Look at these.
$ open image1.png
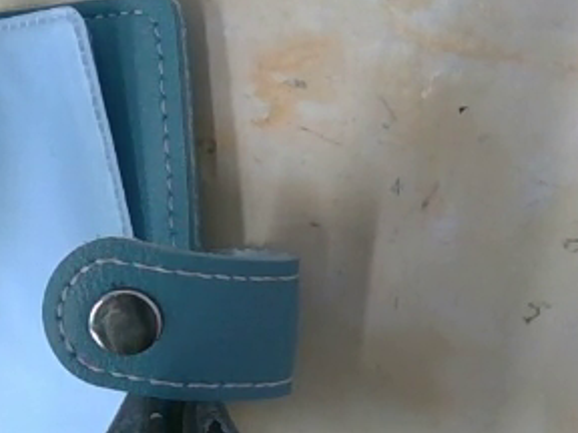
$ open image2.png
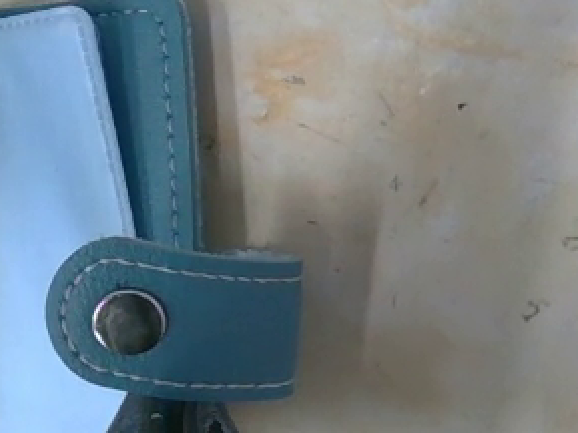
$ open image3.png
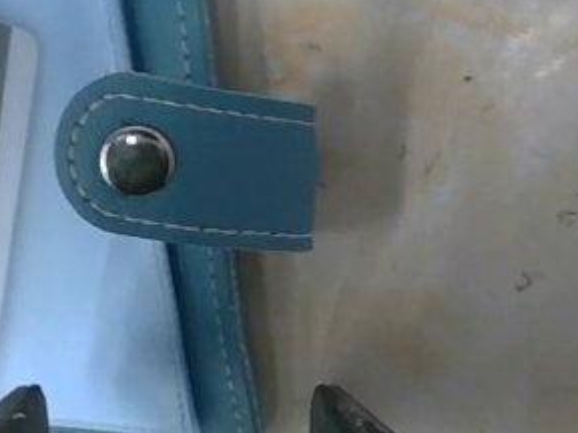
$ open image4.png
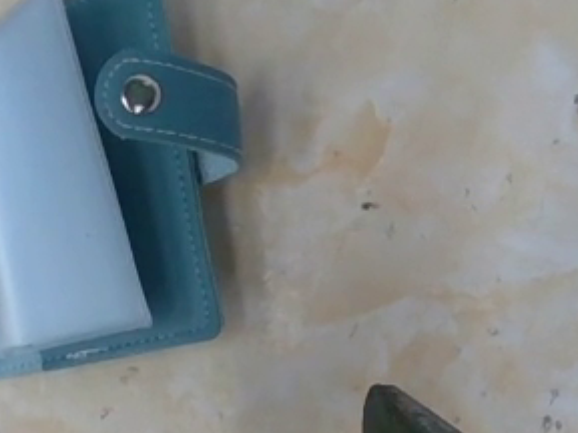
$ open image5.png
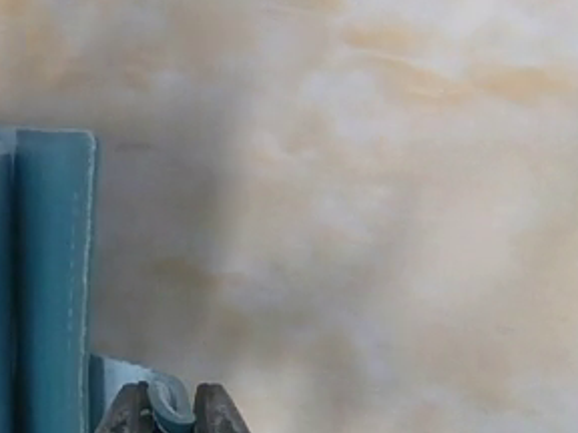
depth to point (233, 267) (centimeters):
20.6
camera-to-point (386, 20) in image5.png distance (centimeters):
19.6
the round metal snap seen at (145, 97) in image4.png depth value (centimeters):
21.1
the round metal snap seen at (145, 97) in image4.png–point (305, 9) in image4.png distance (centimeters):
6.2
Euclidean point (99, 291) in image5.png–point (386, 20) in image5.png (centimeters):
9.4
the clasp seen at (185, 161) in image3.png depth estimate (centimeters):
11.7
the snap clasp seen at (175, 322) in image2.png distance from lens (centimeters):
11.5
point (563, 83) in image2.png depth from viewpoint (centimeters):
12.2
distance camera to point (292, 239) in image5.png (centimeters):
20.3
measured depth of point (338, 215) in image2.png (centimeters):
13.6
